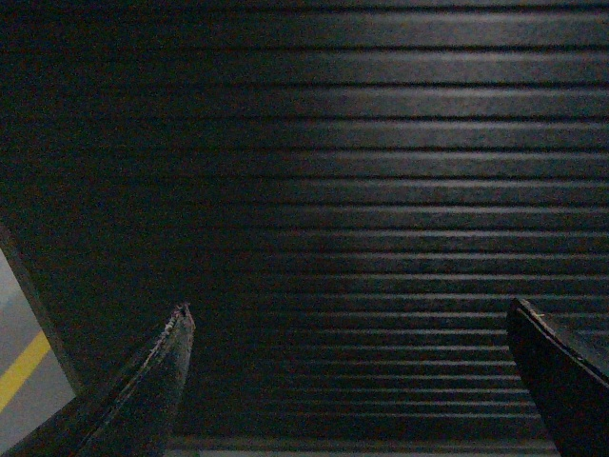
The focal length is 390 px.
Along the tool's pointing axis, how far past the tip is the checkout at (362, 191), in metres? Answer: 0.198
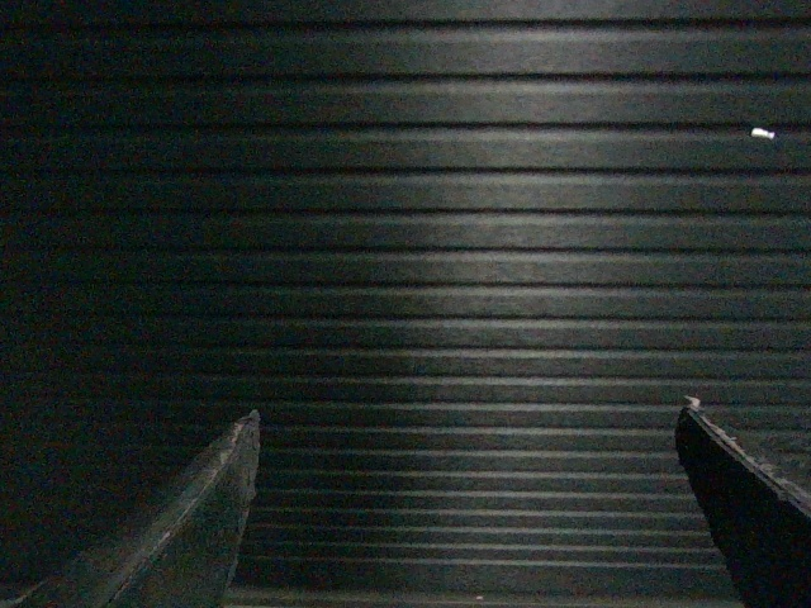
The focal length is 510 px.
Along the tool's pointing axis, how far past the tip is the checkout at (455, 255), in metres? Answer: 0.191
